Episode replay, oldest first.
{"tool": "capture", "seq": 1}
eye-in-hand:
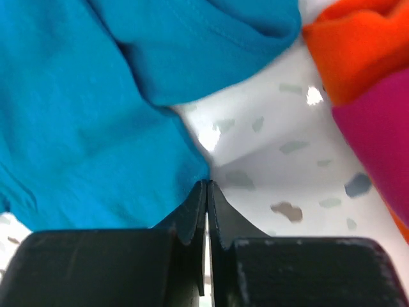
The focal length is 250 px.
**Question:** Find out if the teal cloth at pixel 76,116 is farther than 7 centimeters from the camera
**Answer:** Yes.

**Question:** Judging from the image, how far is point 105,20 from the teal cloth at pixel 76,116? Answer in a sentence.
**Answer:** The distance is about 5.5 centimeters.

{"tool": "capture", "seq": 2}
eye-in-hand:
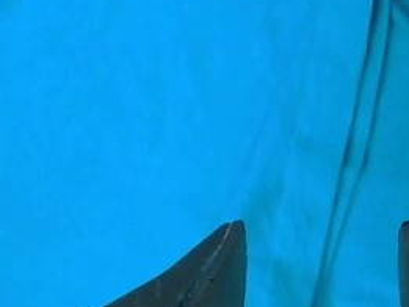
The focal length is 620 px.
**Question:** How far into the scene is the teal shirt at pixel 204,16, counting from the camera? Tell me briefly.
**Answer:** 26.5 centimeters.

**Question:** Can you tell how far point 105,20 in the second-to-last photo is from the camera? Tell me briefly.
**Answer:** About 11.2 centimeters.

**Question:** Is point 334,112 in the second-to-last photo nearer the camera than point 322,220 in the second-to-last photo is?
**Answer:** Yes.

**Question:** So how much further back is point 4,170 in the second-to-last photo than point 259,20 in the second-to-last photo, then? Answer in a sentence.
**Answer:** It's 8.1 centimeters farther away.

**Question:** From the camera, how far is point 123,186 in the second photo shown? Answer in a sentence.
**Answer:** It's 32.8 centimeters away.

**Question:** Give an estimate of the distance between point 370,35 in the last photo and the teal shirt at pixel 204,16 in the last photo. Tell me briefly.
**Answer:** 7.5 centimeters or so.

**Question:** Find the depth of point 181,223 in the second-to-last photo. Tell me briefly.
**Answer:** About 8.4 centimeters from the camera.

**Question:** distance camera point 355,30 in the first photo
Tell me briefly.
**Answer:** Depth: 8.1 centimeters.

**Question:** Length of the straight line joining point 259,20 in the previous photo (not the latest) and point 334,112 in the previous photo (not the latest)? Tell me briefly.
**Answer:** About 4.5 centimeters, straight-line.

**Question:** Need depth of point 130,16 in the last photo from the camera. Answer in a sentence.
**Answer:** It's about 28.9 centimeters away.

